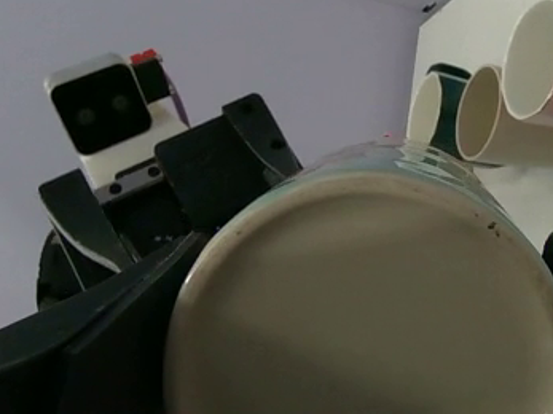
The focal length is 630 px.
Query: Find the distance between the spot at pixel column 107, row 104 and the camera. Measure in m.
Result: Estimated at 0.332 m.
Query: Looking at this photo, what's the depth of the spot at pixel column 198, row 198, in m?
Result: Close to 0.297 m.
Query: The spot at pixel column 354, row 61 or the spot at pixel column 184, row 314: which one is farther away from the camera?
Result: The more distant is the spot at pixel column 354, row 61.
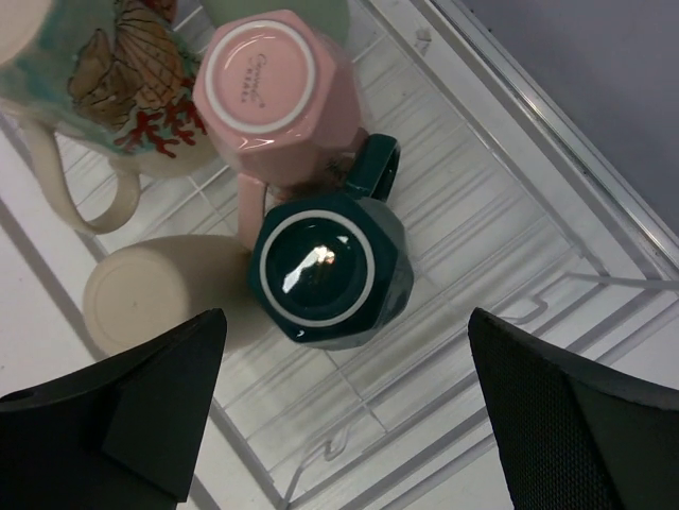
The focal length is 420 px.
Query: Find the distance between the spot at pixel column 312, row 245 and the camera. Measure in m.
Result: Estimated at 0.166 m.
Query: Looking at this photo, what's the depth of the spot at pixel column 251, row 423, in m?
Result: Close to 0.331 m.
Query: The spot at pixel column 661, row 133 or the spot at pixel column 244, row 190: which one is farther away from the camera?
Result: The more distant is the spot at pixel column 661, row 133.
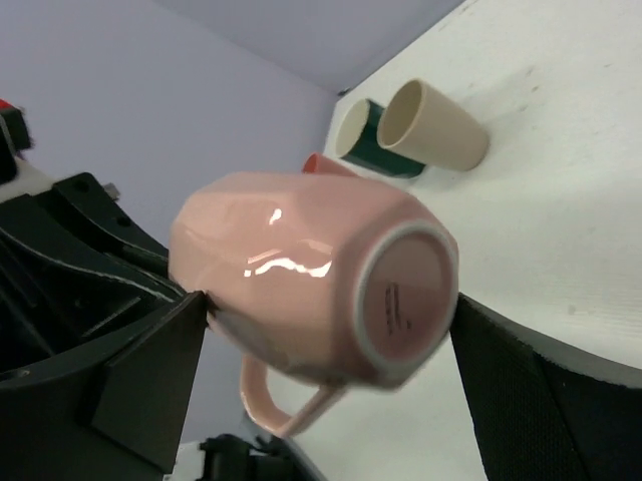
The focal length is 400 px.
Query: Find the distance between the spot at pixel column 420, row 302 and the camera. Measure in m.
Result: Estimated at 0.122 m.
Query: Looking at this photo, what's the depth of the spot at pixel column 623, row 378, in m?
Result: Close to 0.067 m.
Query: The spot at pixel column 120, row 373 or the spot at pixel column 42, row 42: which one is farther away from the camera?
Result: The more distant is the spot at pixel column 42, row 42.
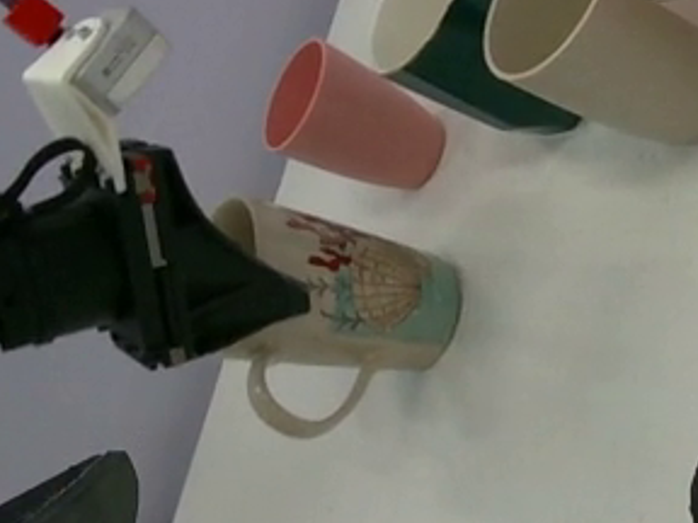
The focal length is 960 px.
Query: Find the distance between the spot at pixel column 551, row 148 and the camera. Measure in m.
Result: Estimated at 0.551 m.
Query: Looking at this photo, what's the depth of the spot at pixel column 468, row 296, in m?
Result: Close to 0.571 m.
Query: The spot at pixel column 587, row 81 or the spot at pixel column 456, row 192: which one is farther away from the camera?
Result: The more distant is the spot at pixel column 456, row 192.
